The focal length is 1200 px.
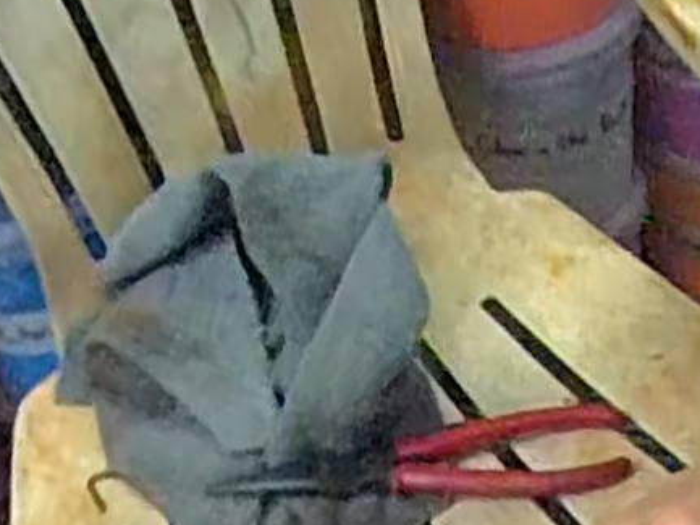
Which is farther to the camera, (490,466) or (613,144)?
(613,144)

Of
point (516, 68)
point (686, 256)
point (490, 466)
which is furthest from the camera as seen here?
point (686, 256)

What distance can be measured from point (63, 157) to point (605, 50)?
329 mm

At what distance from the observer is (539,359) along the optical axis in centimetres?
61.3

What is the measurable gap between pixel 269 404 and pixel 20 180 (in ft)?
0.543

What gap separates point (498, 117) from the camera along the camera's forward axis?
77.6 cm

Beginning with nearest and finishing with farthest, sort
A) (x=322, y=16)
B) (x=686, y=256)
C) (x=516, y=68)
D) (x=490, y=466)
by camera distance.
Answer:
(x=490, y=466) → (x=322, y=16) → (x=516, y=68) → (x=686, y=256)

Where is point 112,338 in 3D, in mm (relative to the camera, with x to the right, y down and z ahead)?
(-111, 36, 608)

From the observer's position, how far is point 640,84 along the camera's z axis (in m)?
0.775

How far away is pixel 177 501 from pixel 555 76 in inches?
13.73

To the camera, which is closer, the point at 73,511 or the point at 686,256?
the point at 73,511

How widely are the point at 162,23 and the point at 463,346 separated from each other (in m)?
0.223

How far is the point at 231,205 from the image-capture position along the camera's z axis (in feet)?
1.904

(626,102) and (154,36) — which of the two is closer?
(154,36)

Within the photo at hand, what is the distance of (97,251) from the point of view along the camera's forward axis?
648 millimetres

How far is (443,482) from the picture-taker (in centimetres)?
56.1

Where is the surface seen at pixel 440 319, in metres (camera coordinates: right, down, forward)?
(0.049, 0.031, 0.653)

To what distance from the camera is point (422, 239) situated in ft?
2.205

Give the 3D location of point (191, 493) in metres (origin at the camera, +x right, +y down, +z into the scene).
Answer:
(-0.072, 0.107, 0.588)

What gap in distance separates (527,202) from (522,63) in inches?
4.45

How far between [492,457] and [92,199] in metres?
0.243

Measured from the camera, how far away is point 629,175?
0.849 metres

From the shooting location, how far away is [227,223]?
1.950 ft
